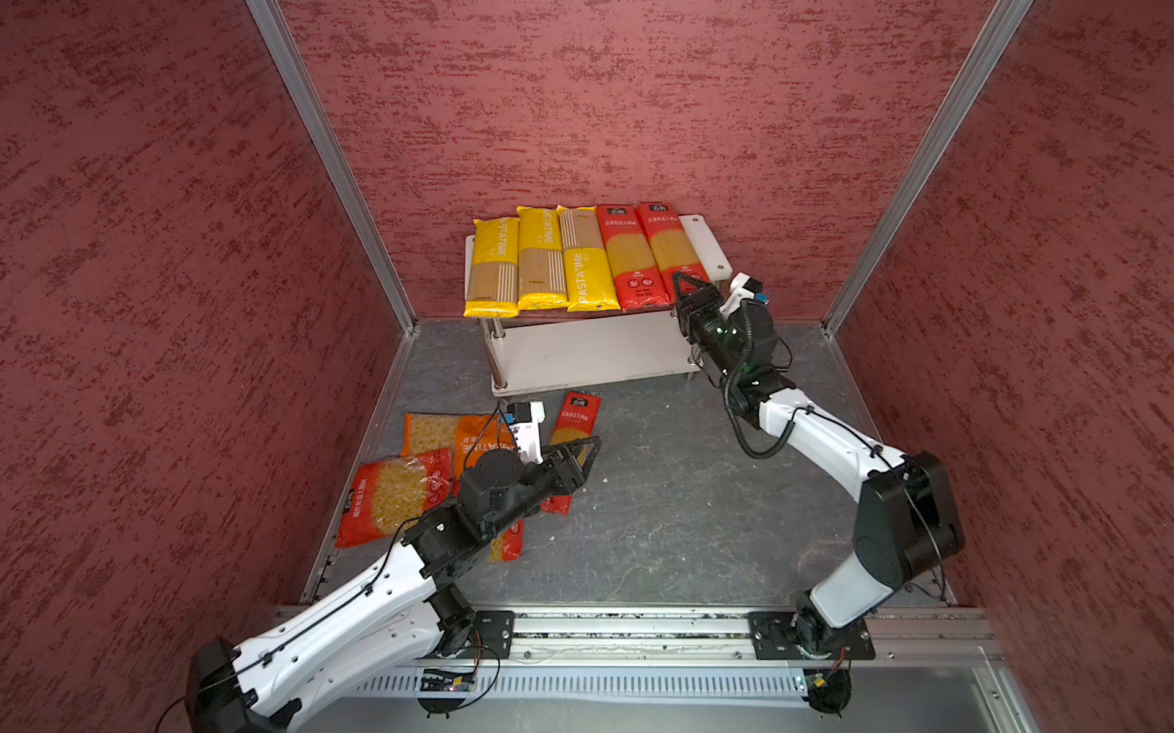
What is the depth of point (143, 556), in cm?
54.5
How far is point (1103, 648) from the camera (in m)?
0.594
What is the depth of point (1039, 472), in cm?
68.1
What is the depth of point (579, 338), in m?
1.125
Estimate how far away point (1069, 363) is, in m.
0.637
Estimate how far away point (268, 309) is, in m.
0.745
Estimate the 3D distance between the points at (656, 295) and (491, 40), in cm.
51.2
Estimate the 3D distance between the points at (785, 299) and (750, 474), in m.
0.516
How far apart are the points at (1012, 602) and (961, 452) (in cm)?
24.6
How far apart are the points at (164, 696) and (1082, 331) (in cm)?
133.1
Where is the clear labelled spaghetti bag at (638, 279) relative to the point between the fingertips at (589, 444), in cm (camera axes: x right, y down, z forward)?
8.5, -27.9, 7.2
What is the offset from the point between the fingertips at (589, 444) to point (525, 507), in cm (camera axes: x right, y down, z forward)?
-8.4, 6.6, -11.0
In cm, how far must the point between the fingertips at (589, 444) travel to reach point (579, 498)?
25.1
